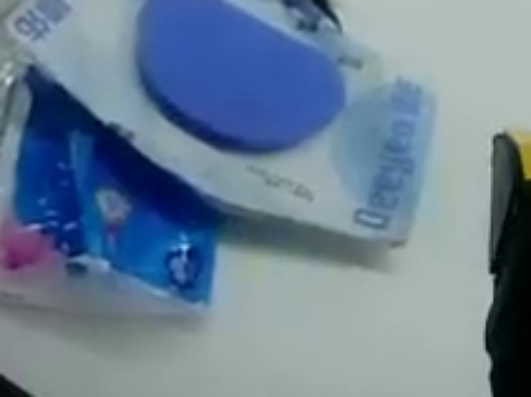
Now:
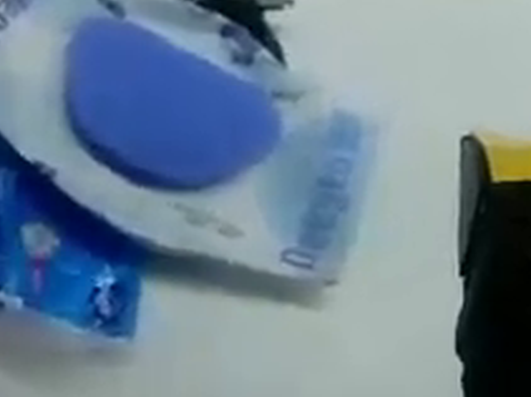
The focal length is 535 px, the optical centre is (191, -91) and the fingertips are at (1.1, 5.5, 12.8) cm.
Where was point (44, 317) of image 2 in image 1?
[126, 280]
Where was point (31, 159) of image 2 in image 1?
[108, 122]
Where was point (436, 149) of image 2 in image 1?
[481, 127]
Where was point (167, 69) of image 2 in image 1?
[236, 34]
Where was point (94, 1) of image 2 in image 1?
out of view
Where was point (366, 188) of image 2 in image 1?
[427, 154]
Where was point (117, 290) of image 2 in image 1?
[191, 254]
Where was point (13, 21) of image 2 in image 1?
out of view
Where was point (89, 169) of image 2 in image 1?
[166, 132]
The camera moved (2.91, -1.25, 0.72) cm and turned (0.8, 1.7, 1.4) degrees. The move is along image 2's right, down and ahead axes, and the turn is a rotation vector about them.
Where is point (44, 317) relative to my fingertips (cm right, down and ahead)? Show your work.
In image 1: (126, 280)
Lens distortion: too large to triangulate
Estimated depth: about 14.5 cm
Right of the camera: about -5.3 cm
Down from the camera: about 14.7 cm
Offset = (right, down, depth) - fingertips = (-5.3, 14.7, 14.5) - (1.1, 5.5, 12.8) = (-6.4, 9.2, 1.7) cm
Between the fingers? no
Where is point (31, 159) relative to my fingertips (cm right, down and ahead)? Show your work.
In image 1: (108, 122)
Lens distortion: too large to triangulate
Estimated depth: about 20.6 cm
Right of the camera: about -6.9 cm
Down from the camera: about 10.8 cm
Offset = (right, down, depth) - fingertips = (-6.9, 10.8, 20.6) - (1.1, 5.5, 12.8) = (-8.0, 5.3, 7.8) cm
Between the fingers? no
